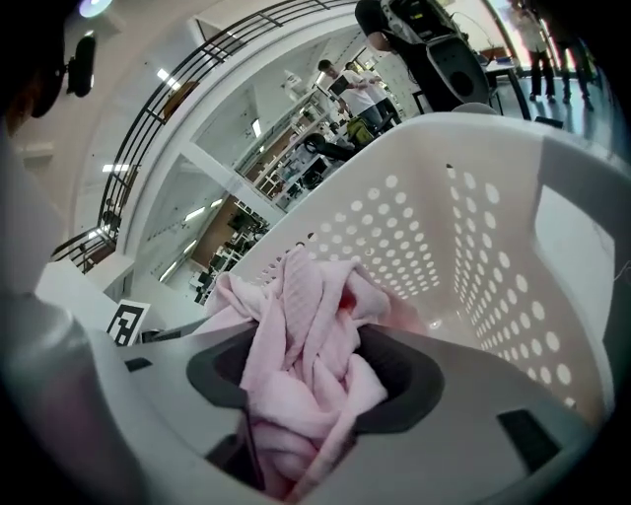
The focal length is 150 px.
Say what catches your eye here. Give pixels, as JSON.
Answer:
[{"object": "twisted cloth", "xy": [305, 334]}]

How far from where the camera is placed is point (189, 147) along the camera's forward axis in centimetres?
158.3

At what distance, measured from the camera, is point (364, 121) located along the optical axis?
4.968 feet

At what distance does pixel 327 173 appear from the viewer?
2651mm

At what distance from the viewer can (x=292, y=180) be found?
233.9 cm

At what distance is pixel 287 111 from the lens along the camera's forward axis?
74.69 inches

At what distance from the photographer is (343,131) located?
1792 mm

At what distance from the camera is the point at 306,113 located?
6.525 ft
